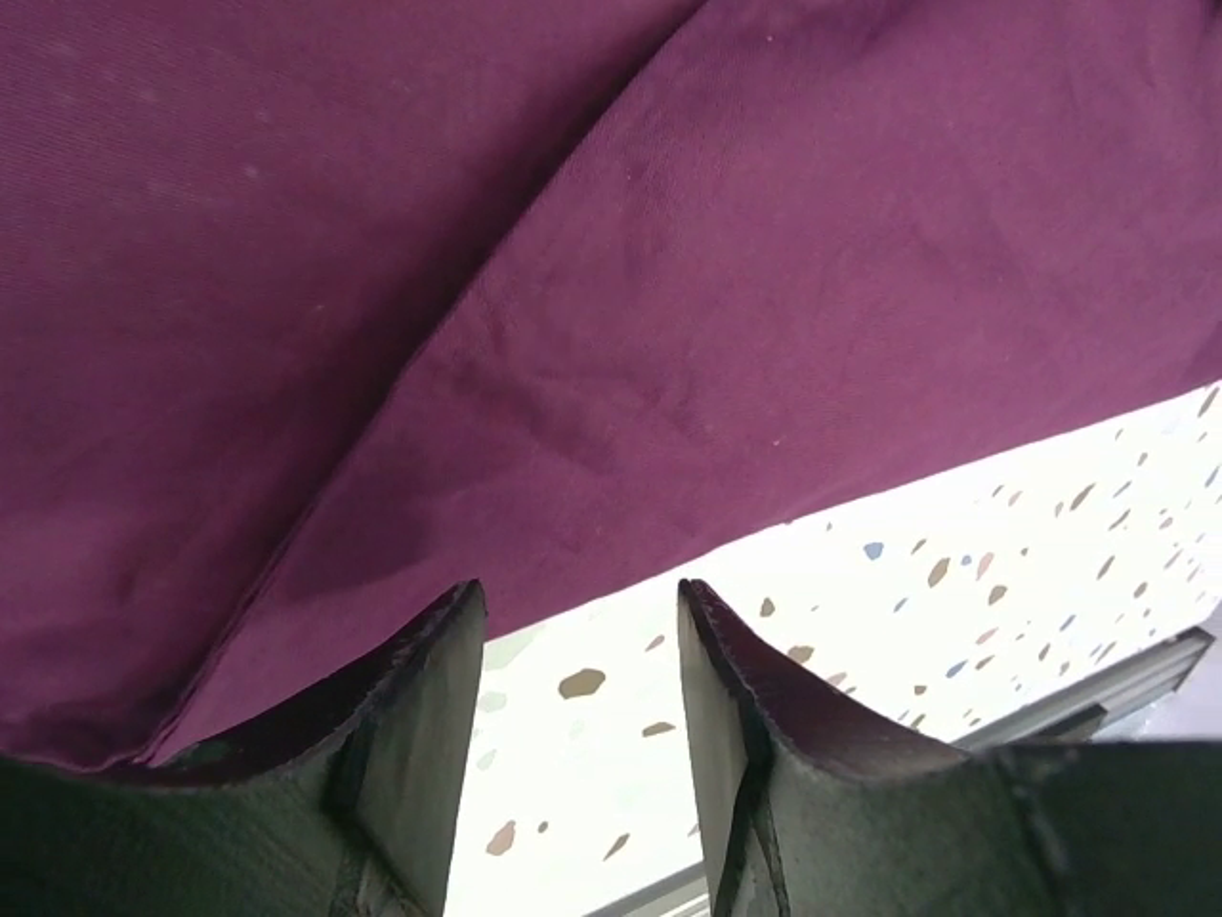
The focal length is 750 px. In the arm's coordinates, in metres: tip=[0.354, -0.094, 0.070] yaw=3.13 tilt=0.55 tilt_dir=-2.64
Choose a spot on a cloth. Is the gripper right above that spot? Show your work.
Cloth: pixel (860, 247)
Spot straight below the gripper: (488, 459)
Error right in the picture ≈ 0.111 m
Error up in the picture ≈ 0.040 m
Picture right, in the arm's axes = (cos(yaw), sin(yaw)) = (cos(3.13), sin(3.13)) = (-1.000, 0.012)
Picture up, in the arm's axes = (-sin(yaw), cos(yaw)) = (-0.012, -1.000)
Move = error right × picture right + error up × picture up = 0.111 × (-1.000, 0.012) + 0.040 × (-0.012, -1.000) = (-0.111, -0.039) m
Goal = tip + move = (0.354, -0.094) + (-0.111, -0.039) = (0.243, -0.133) m
Length of the move = √((-0.111)² + (-0.039)²) = 0.118 m
Lined up (within 0.02 m)? 0.118 ≥ 0.02, so no
